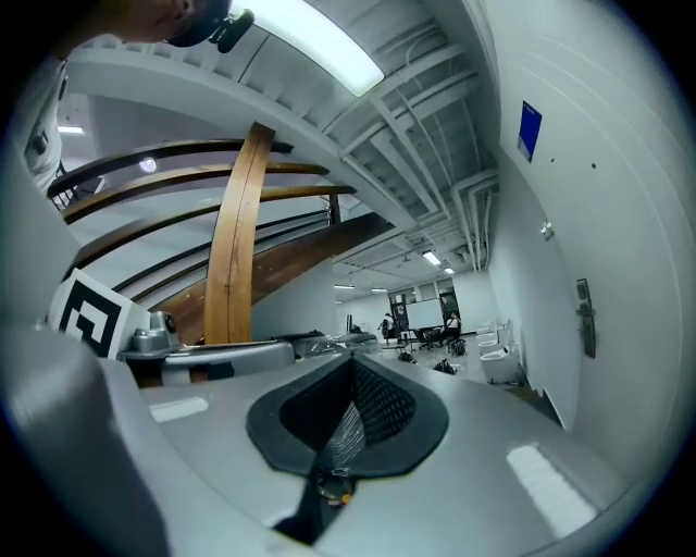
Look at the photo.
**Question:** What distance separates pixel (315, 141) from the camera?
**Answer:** ~89.0cm

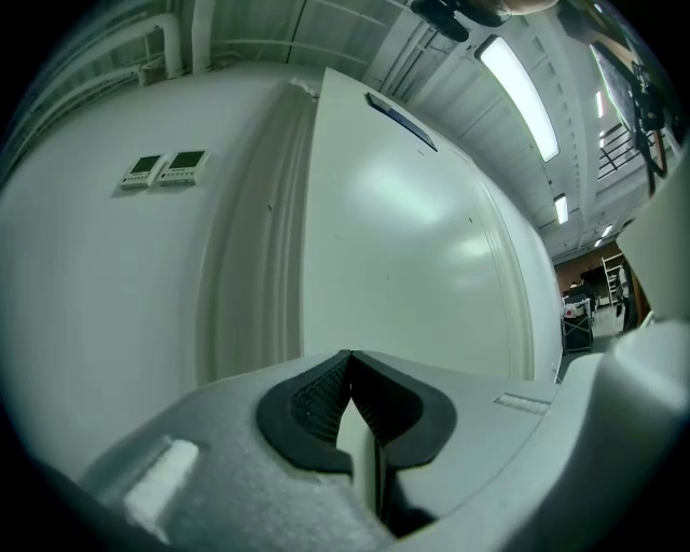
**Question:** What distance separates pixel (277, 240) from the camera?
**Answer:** ~20.4cm

